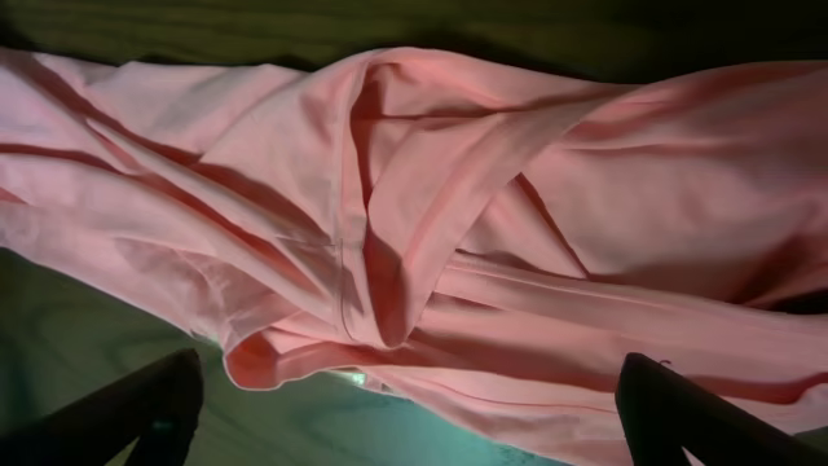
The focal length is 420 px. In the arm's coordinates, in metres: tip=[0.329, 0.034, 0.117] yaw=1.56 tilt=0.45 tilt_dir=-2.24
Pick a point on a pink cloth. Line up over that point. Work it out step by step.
Pink cloth: at (458, 224)
Spot straight below the gripper: (495, 270)
Error right in the image ≈ -0.019 m
Error up in the image ≈ 0.021 m
Image right, in the arm's axes = (cos(yaw), sin(yaw)) = (cos(1.56), sin(1.56)) = (0.011, 1.000)
Image up, in the arm's axes = (-sin(yaw), cos(yaw)) = (-1.000, 0.011)
Move = error right * image right + error up * image up = -0.019 * (0.011, 1.000) + 0.021 * (-1.000, 0.011) = (-0.021, -0.019) m
Target = tip + move = (0.329, 0.034) + (-0.021, -0.019) = (0.308, 0.015) m
Distance to move = sqrt((-0.021)^2 + (-0.019)^2) = 0.028 m
Lined up before moving (within 0.02 m)? 0.028 >= 0.02, so no
